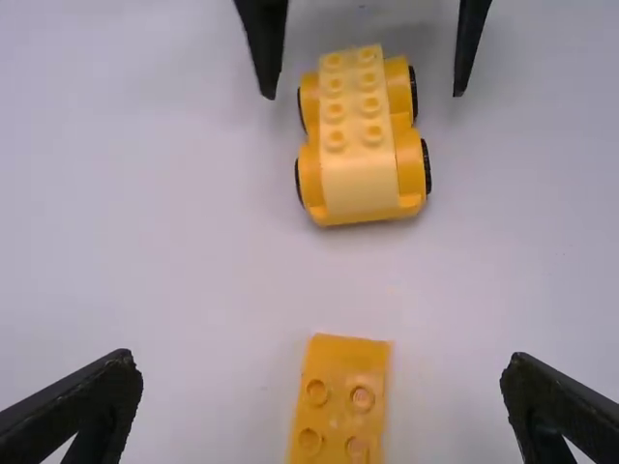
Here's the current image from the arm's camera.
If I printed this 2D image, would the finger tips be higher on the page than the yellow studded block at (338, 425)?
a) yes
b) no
a) yes

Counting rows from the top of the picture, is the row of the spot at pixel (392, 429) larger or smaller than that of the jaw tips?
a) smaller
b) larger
b) larger

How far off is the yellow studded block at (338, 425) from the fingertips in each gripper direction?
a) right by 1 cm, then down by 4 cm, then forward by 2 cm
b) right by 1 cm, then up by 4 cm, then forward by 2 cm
a) right by 1 cm, then down by 4 cm, then forward by 2 cm

